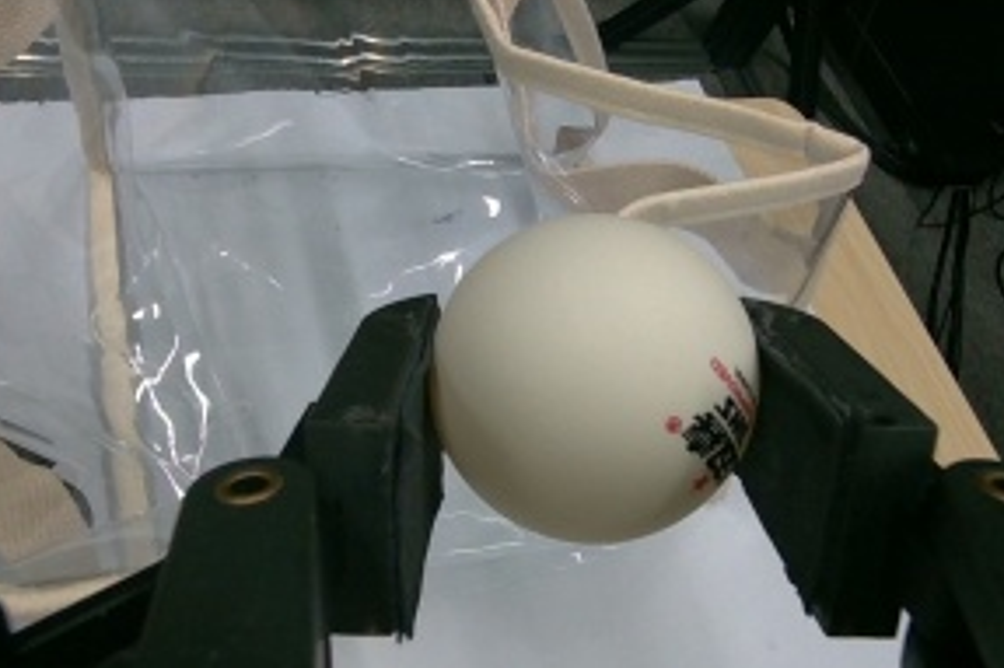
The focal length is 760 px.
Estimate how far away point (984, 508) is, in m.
0.063
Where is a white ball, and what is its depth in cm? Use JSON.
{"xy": [592, 361], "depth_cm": 7.9}
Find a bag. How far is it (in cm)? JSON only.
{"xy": [96, 260], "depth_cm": 32.2}
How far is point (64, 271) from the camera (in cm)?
31.7
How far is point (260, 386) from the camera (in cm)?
32.1
